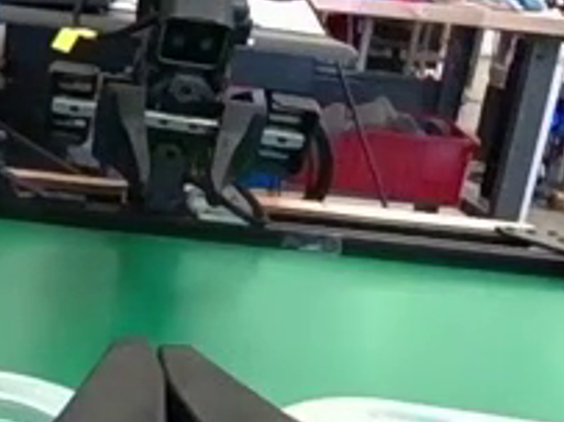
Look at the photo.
Q1. Tell me the distance from the viewpoint to pixel (x=468, y=290). (in cm) Leave out the unit.
A1. 82

Q2. Which is closer: pixel (x=273, y=381), pixel (x=56, y=201)?
A2. pixel (x=273, y=381)

Q3. closest to cam between pixel (x=93, y=29) and pixel (x=23, y=70)?
A3. pixel (x=93, y=29)

Q4. what is distance of pixel (x=145, y=395) to the camera
(in cm) Leave out the unit.
A4. 9

Q5. Depth estimate for pixel (x=106, y=201), please. (in cm) Leave out the unit.
A5. 87

